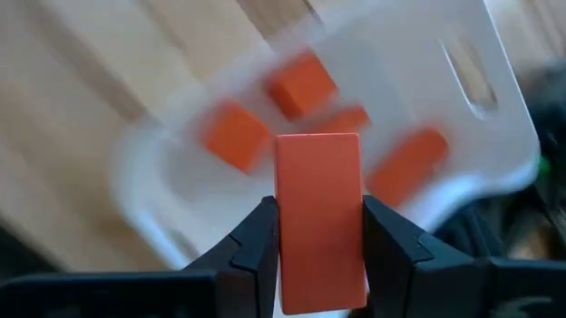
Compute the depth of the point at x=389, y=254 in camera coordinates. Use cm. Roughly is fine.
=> 7
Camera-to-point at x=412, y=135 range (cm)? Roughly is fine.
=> 25
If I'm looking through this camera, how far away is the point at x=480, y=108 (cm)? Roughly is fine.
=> 27
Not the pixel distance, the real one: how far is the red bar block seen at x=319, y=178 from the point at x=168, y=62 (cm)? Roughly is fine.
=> 14
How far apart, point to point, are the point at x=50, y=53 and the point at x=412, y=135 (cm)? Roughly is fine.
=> 26
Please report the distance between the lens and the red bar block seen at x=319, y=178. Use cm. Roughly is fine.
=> 10
